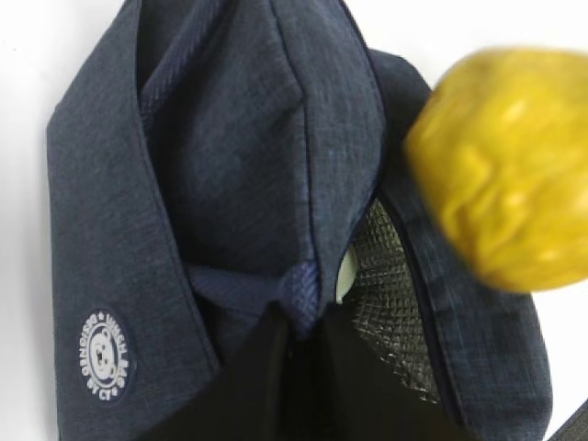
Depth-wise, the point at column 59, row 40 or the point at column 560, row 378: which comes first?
point at column 59, row 40
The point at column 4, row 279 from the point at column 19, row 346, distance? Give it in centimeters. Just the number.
3.9
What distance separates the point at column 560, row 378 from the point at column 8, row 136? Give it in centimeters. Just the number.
45.2
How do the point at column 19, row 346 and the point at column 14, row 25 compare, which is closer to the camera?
point at column 19, row 346
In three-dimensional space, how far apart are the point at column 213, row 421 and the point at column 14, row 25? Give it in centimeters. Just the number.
34.2
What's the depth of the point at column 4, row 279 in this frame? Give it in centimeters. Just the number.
26.2
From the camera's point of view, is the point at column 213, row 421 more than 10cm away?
no
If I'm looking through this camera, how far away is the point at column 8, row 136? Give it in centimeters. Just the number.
28.8
